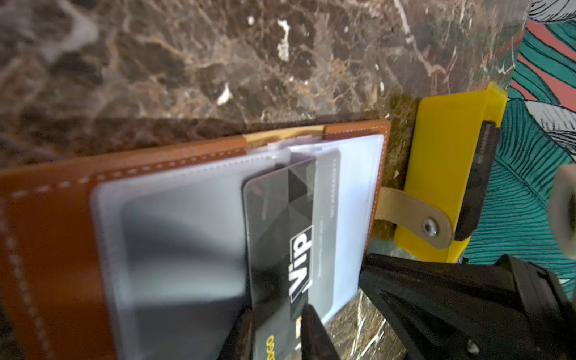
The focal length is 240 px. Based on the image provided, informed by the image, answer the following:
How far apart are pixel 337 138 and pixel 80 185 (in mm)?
91

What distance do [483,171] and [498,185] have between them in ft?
1.65

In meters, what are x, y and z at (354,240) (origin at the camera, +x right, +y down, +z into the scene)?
(0.037, 0.032, 0.140)

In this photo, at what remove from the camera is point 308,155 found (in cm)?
9.5

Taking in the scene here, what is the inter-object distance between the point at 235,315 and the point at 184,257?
33 mm

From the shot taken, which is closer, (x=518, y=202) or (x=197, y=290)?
(x=197, y=290)

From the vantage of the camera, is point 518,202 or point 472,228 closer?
point 472,228

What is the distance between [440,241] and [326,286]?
6.4 centimetres

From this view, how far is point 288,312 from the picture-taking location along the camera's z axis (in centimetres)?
10.7

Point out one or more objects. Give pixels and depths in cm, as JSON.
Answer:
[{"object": "yellow tray", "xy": [438, 158], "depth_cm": 17.9}]

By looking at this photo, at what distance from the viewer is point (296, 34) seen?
0.299 feet

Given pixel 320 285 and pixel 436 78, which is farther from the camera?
pixel 436 78

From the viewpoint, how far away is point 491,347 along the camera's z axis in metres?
0.12

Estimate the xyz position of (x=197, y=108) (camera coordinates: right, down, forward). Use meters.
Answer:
(-0.027, -0.020, 0.070)

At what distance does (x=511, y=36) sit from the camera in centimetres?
39.1

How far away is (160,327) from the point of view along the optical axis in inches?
2.60

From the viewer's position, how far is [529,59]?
52.9 cm

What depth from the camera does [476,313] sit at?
12.9cm
